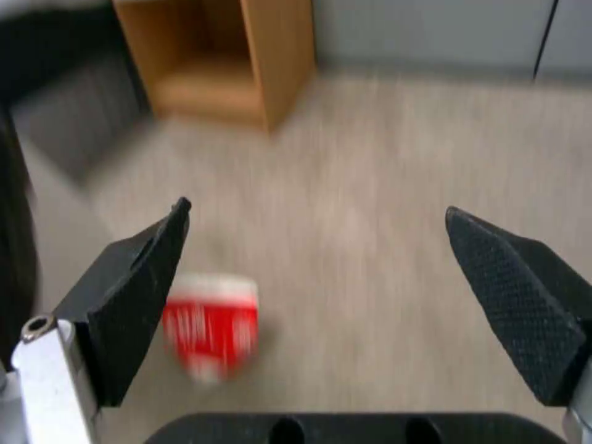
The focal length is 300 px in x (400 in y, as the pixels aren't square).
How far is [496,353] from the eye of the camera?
32.8 centimetres

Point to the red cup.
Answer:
[213, 333]

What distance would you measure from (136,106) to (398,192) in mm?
775

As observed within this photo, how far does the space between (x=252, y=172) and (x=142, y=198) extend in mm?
232

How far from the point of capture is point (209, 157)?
0.67 metres

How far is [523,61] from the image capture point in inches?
25.47

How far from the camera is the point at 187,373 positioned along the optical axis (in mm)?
374

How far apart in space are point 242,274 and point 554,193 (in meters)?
0.48

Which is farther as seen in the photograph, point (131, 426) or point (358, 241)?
point (358, 241)

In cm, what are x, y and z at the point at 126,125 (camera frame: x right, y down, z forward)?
(-47.6, -20.6, 83.9)

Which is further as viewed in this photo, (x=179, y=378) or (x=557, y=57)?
(x=557, y=57)

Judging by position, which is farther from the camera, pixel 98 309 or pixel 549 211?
pixel 549 211

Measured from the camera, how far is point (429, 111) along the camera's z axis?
630 millimetres

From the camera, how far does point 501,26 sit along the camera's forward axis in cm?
63.4

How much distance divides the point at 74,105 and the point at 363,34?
73.0 cm

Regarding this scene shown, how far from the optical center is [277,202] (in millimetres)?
538

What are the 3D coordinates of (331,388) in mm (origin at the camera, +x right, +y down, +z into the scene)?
(39, 139, 336)

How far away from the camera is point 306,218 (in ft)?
1.65
